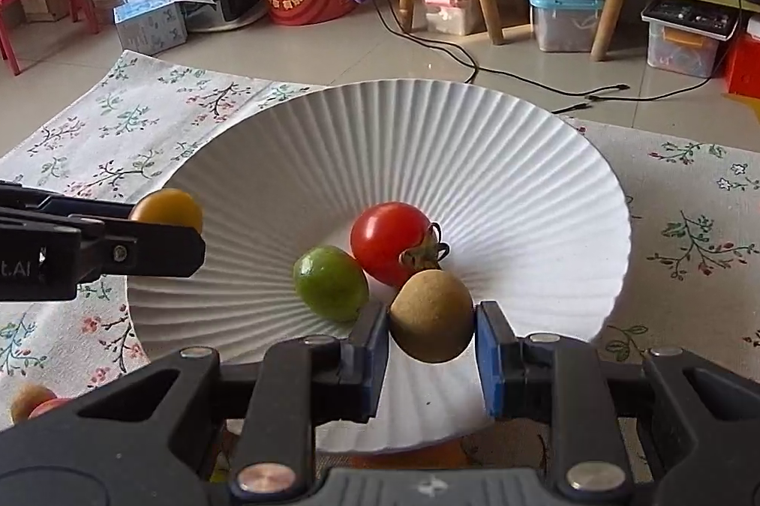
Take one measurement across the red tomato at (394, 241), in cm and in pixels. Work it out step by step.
Actual span ≈ 3.4 cm
Opposite edges: (358, 261), (432, 222)
Span in the image = √((432 - 358)² + (261 - 222)²) = 84 px
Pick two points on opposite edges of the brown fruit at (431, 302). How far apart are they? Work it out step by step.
Actual span ≈ 2.5 cm
Opposite edges: (431, 269), (431, 361)
Span in the image = 361 - 269 = 92 px
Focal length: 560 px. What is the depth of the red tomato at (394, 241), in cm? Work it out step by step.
Depth = focal length · actual span / span in the image = 560 · 3.4 / 84 = 22.7 cm
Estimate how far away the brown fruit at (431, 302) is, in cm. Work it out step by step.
Depth = focal length · actual span / span in the image = 560 · 2.5 / 92 = 15.2 cm
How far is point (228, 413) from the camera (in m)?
0.09
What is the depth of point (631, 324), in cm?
21.8
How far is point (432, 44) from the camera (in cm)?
120.6
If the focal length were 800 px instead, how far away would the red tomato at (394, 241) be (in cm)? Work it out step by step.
Depth = focal length · actual span / span in the image = 800 · 3.4 / 84 = 32.4 cm
